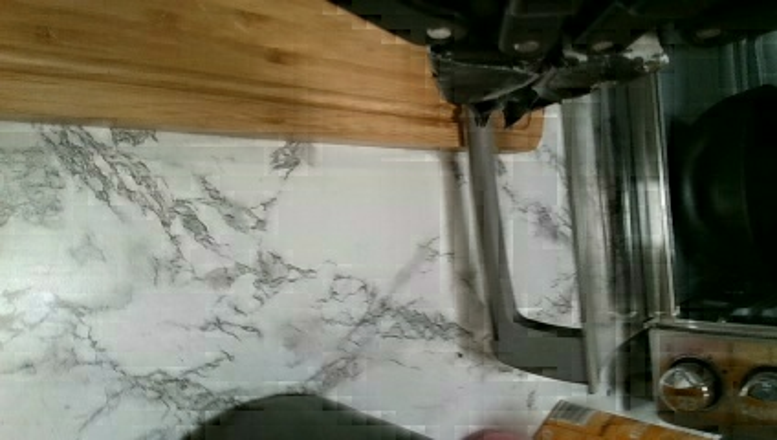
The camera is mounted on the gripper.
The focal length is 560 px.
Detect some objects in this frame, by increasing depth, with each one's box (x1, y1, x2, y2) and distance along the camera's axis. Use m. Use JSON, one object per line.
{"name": "wooden cutting board", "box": [0, 0, 462, 148], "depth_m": 0.285}
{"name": "silver stove", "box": [563, 35, 777, 440], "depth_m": 0.422}
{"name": "black frying pan", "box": [669, 86, 777, 284], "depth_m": 0.442}

